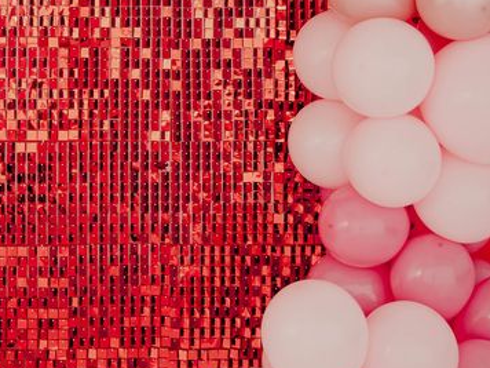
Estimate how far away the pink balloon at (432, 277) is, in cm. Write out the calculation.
Edges: (395, 259), (473, 290)
Actual span ≈ 21.1 cm
Span in pixels = sqrt((473 - 395)^2 + (290 - 259)^2) = 84 px
Focal length ≈ 1070 px
Distance from the camera = focal length * actual span / span in pixels = 1070 * 21.1 / 84 = 268.8 cm
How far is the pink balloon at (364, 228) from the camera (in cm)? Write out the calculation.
Edges: (318, 227), (410, 227)
Actual span ≈ 23.1 cm
Span in pixels = 410 - 318 = 92 px
Distance from the camera = focal length * actual span / span in pixels = 1070 * 23.1 / 92 = 268.7 cm
